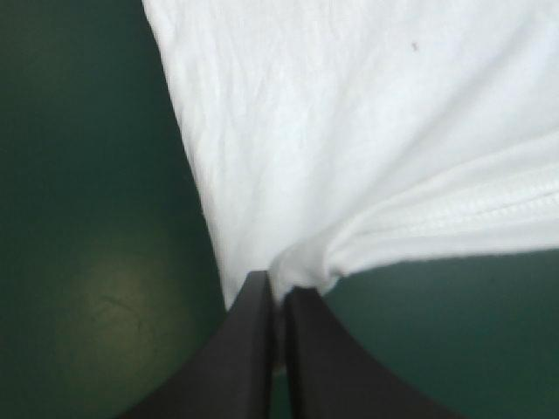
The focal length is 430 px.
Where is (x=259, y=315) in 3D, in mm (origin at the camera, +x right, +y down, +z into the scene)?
(-3, 27, 92)

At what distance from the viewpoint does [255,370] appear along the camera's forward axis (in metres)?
0.07

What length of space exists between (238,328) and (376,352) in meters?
0.16

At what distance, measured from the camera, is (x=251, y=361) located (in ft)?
0.25

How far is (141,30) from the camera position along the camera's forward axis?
0.24 m

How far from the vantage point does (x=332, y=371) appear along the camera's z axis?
0.232 ft

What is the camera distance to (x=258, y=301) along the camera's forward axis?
9.7 cm

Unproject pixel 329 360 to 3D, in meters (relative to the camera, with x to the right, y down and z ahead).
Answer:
(0.009, 0.030, 0.075)

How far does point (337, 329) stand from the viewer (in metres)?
0.09

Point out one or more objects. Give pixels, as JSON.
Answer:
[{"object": "T-shirt", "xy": [367, 130]}]

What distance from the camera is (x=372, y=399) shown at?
6.2 cm

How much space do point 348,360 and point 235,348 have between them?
20 mm

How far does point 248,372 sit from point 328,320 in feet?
0.08

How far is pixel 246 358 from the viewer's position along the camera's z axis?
7.6 centimetres
